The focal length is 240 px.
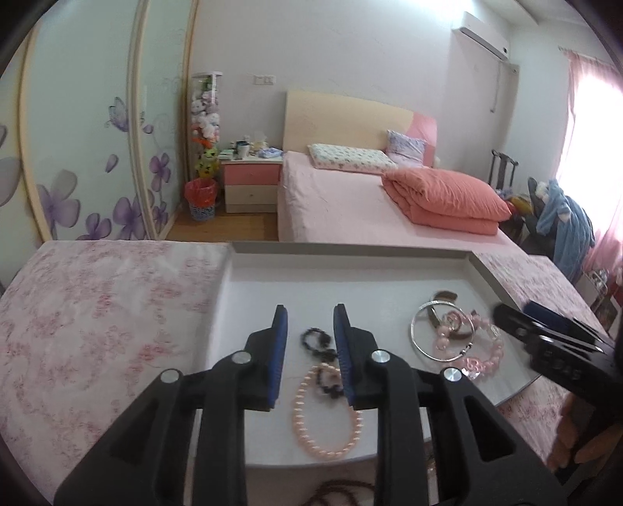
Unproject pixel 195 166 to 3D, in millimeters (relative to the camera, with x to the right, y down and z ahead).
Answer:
(-960, -732, 1741)

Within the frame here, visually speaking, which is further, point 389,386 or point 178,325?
point 178,325

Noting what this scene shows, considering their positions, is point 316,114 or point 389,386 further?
point 316,114

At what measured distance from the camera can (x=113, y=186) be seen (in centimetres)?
87.6

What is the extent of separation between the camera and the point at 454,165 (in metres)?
2.252

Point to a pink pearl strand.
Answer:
(324,412)

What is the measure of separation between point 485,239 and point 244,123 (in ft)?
6.580

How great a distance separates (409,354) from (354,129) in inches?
82.12

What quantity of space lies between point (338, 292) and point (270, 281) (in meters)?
0.073

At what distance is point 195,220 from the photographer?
1.747 meters

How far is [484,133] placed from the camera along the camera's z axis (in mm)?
2031

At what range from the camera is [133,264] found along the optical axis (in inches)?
9.48

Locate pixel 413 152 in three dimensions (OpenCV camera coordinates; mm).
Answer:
(939, -926, 1907)

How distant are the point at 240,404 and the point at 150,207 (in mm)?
1639

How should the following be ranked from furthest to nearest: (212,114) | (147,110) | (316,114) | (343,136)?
(343,136)
(316,114)
(212,114)
(147,110)

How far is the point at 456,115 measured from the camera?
1.902 metres

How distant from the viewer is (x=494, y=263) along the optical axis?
0.337 meters

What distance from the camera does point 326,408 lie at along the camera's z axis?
145 millimetres
